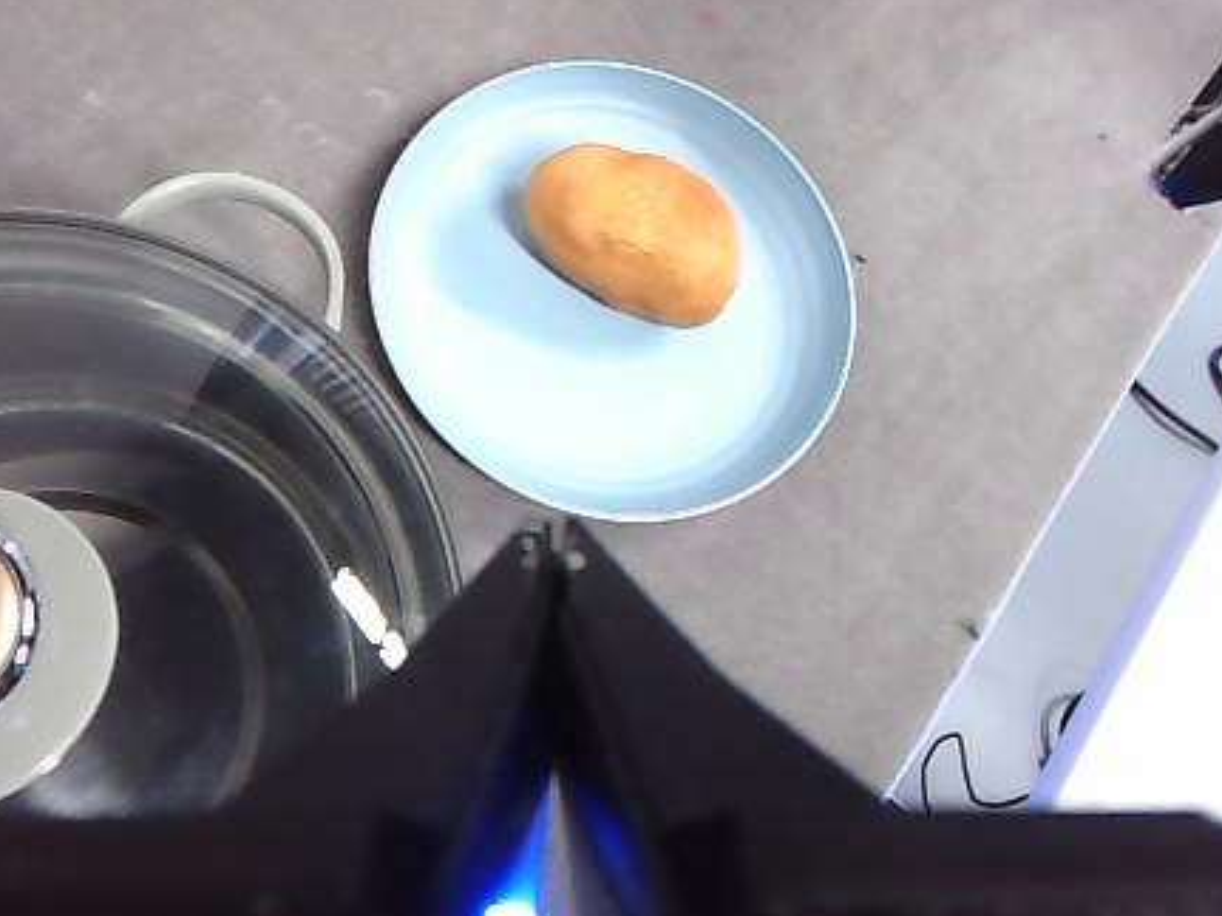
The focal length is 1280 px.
**Of the two objects the plate seen at column 602, row 412 and the potato, which is shorter lengthwise in real life? Format: JSON**
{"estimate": "potato"}

**To put the lid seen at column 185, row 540 where the potato is, should it go right or left in the photo? Format: JSON**
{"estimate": "right"}

**Looking at this image, is the lid placed to the right or the left of the plate seen at column 602, row 412? Format: JSON**
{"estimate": "left"}

**Assuming the potato stays put, should the lid be carried down or up in the picture to reach it? Format: JSON**
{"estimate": "up"}

**quick one: in the image, would the potato go down or up to get to the plate seen at column 602, row 412? Format: JSON**
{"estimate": "down"}

